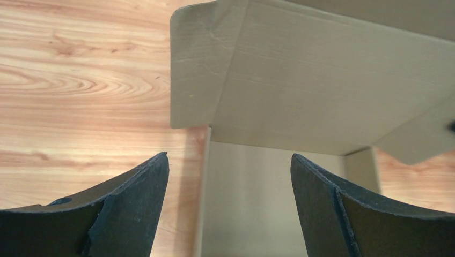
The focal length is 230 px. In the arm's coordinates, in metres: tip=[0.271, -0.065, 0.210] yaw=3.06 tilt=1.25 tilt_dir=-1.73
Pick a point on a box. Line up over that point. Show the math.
Box: pixel (316, 78)
Going straight down, the gripper lands at: (200, 188)
Gap right in the image ≈ 0.097 m
Gap up in the image ≈ 0.094 m
Image right, in the arm's axes = (cos(yaw), sin(yaw)) = (cos(3.06), sin(3.06)) = (-0.997, 0.082)
Image up, in the arm's axes = (-sin(yaw), cos(yaw)) = (-0.082, -0.997)
Move = gap right × image right + gap up × image up = 0.097 × (-0.997, 0.082) + 0.094 × (-0.082, -0.997) = (-0.104, -0.086) m
Target = tip + move = (0.271, -0.065) + (-0.104, -0.086) = (0.167, -0.151) m
Length of the move = √((-0.104)² + (-0.086)²) = 0.135 m
Lined up already (within 0.02 m)? 0.135 ≥ 0.02, so no
